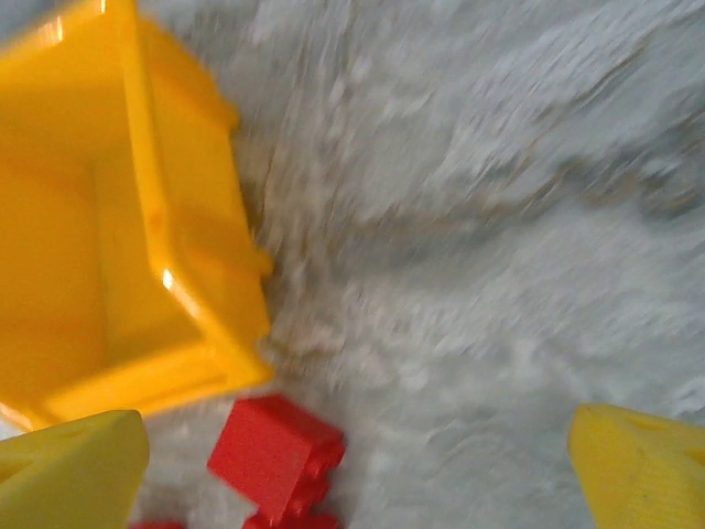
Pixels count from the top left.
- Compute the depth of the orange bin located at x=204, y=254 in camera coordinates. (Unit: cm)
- approximately 17.4 centimeters
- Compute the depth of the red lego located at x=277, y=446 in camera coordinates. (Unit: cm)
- approximately 16.3 centimeters
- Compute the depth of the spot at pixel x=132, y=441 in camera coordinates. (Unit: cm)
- approximately 8.9 centimeters
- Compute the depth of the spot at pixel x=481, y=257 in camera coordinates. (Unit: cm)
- approximately 18.2 centimeters
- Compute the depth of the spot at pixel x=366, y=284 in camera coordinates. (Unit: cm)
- approximately 19.7 centimeters
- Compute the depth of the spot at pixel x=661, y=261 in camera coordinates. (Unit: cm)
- approximately 15.9 centimeters
